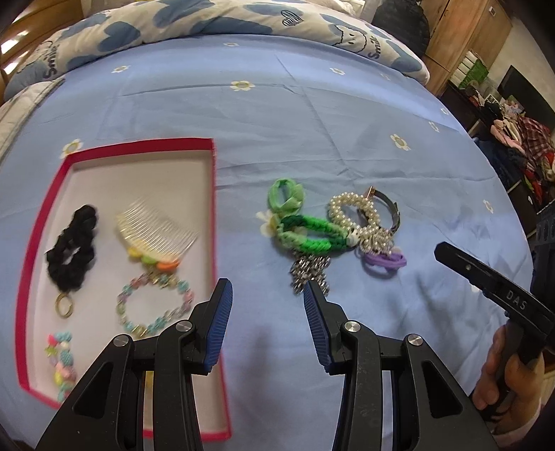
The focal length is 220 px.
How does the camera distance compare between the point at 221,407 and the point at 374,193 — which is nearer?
the point at 221,407

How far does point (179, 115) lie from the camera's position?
27.4cm

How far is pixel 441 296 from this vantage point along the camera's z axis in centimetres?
21.1

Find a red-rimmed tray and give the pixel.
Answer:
(210, 194)

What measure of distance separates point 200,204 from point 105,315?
143mm

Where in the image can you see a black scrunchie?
(73,248)

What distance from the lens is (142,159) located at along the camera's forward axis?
0.726 feet

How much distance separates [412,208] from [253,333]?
27.3cm

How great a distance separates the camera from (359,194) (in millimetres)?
266

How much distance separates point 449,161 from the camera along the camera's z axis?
41.1 centimetres

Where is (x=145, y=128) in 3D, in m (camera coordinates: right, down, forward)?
(-0.186, -0.141, 0.249)

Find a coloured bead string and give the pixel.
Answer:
[61, 365]

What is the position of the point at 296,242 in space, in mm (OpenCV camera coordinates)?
(16, 15, 190)

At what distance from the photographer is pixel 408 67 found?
0.729 meters

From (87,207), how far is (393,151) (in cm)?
45.9

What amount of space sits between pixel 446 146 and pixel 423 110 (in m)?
0.199

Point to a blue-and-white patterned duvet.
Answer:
(206,21)

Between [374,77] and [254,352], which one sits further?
[374,77]

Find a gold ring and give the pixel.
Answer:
[64, 306]

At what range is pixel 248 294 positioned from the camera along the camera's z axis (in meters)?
0.175

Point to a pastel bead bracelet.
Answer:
(153,308)

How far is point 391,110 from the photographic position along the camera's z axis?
1.475ft

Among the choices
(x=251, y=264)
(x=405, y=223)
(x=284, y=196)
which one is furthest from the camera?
(x=405, y=223)
